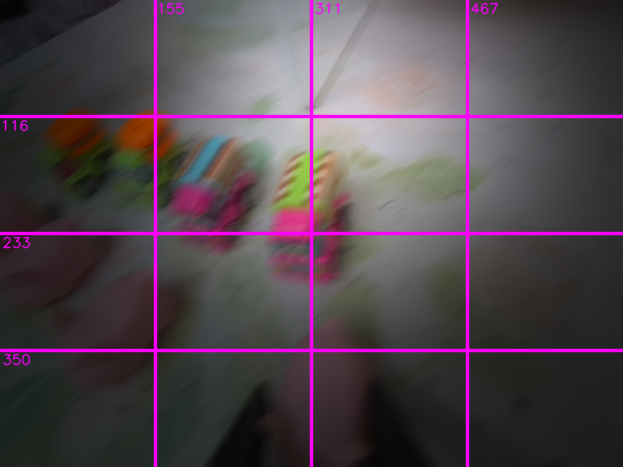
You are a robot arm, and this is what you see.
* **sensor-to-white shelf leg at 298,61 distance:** 0.17 meters
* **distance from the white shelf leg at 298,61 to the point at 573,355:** 0.19 meters
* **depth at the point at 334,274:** 0.12 meters
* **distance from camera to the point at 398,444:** 0.06 meters
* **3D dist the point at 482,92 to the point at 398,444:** 0.20 meters
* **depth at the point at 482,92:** 0.18 meters
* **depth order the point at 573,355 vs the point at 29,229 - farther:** the point at 29,229
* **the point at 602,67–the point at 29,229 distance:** 0.38 meters
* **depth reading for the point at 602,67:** 0.17 meters
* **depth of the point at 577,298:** 0.10 meters
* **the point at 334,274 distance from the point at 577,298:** 0.10 meters
